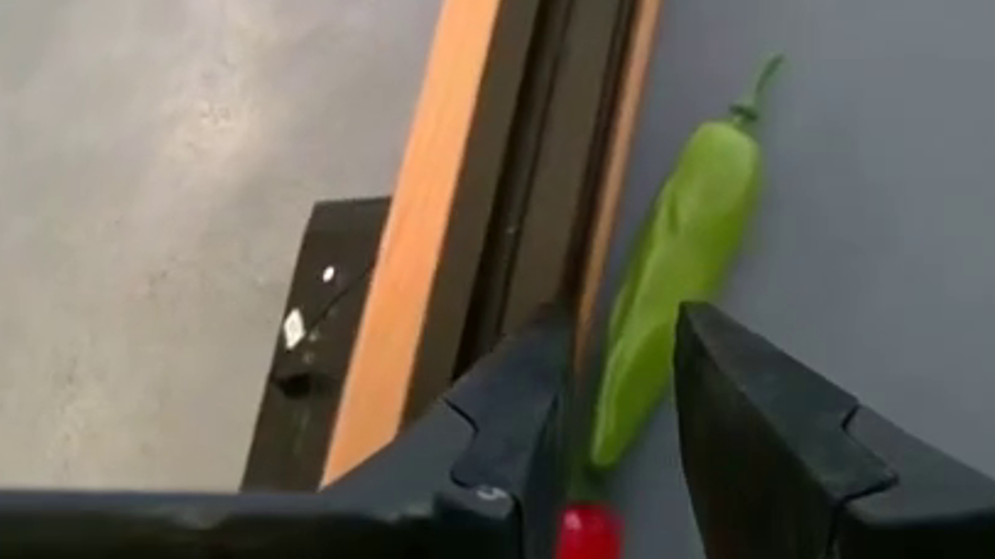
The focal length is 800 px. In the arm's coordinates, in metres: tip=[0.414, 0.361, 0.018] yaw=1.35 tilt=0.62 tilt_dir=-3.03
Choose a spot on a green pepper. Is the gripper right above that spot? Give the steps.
Green pepper: pixel (702, 212)
Spot straight below the gripper: (641, 336)
Offset right in the image ≈ 0.009 m
Offset up in the image ≈ 0.018 m
Image right, in the arm's axes = (cos(yaw), sin(yaw)) = (cos(1.35), sin(1.35)) = (0.219, 0.976)
Image up, in the arm's axes = (-sin(yaw), cos(yaw)) = (-0.976, 0.219)
Move = offset right * image right + offset up * image up = 0.009 * (0.219, 0.976) + 0.018 * (-0.976, 0.219) = (-0.016, 0.013) m
New position = tip + move = (0.414, 0.361) + (-0.016, 0.013) = (0.398, 0.374) m
Distance to move = sqrt((-0.016)^2 + 0.013^2) = 0.021 m
Lined up (within 0.02 m)? 0.021 >= 0.02, so no
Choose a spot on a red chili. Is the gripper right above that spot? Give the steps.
Red chili: pixel (591, 528)
Spot straight below the gripper: (641, 336)
Offset right in the image ≈ -0.008 m
Offset up in the image ≈ -0.027 m
Image right, in the arm's axes = (cos(yaw), sin(yaw)) = (cos(1.35), sin(1.35)) = (0.219, 0.976)
Image up, in the arm's axes = (-sin(yaw), cos(yaw)) = (-0.976, 0.219)
Move = offset right * image right + offset up * image up = -0.008 * (0.219, 0.976) + (-0.027) * (-0.976, 0.219) = (0.025, -0.014) m
New position = tip + move = (0.414, 0.361) + (0.025, -0.014) = (0.439, 0.347) m
Distance to move = sqrt(0.025^2 + (-0.014)^2) = 0.029 m
Lined up (within 0.02 m)? 0.029 >= 0.02, so no
